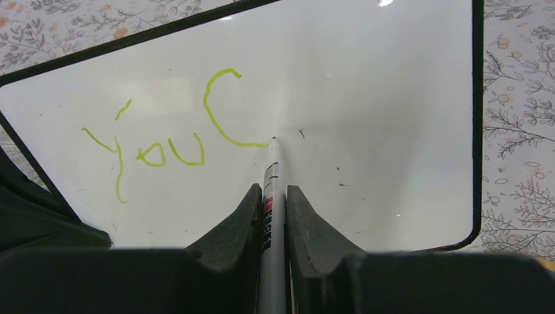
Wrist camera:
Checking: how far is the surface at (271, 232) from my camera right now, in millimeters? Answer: 113 millimeters
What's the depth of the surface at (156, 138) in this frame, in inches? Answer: 8.8 inches
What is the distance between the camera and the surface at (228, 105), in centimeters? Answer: 21.1 centimeters
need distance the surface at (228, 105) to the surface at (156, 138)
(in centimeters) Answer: 5.4 centimeters
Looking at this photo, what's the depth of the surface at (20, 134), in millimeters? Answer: 226 millimeters
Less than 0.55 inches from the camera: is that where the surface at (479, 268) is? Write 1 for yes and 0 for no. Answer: 0
